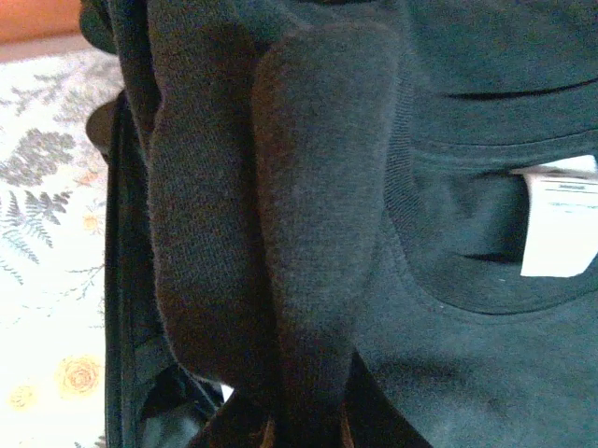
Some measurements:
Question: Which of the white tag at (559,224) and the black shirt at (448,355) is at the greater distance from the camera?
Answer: black shirt

